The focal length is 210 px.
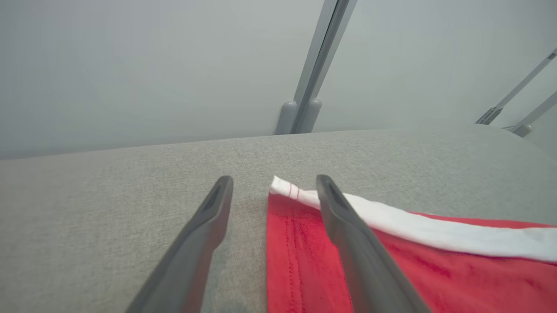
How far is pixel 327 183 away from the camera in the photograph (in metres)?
0.10

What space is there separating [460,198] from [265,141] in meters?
0.22

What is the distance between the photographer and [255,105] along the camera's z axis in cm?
49.0

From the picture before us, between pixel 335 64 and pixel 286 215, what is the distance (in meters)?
0.45

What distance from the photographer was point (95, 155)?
162mm

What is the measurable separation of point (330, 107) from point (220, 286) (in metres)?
0.56

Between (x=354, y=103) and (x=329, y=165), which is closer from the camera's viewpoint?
(x=329, y=165)

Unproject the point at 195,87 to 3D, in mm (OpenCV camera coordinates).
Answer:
(-158, -152, 401)

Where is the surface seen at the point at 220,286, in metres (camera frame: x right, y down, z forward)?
(-0.031, 0.064, 0.114)

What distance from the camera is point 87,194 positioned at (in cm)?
13.5

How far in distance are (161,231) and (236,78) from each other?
36.6cm

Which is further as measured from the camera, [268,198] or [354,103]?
[354,103]

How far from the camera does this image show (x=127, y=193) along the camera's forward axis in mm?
142

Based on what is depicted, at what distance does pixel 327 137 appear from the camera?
0.864 ft

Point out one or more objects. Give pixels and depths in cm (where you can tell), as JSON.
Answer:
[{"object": "grey post", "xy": [313, 78], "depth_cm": 50.2}, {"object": "white band", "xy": [434, 232]}]

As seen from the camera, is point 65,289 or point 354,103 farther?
point 354,103

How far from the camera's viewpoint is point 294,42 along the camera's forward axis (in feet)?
1.37

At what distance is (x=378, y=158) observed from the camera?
251 millimetres
